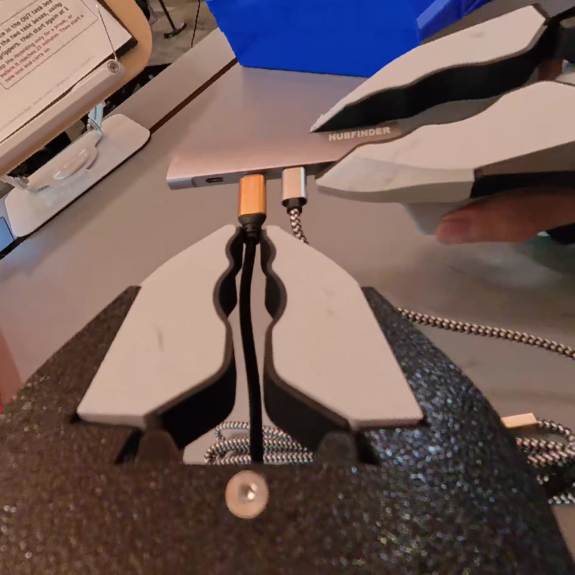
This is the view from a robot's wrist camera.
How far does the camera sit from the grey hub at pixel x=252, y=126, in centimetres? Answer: 37.8 cm
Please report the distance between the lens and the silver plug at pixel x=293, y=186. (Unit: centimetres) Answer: 14.3 cm
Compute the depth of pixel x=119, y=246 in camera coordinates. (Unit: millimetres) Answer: 335 mm
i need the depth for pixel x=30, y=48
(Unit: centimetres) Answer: 30.6 cm
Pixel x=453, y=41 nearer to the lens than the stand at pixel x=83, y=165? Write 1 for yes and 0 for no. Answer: 1
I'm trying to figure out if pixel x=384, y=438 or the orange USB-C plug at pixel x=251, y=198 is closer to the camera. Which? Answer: Pixel x=384, y=438
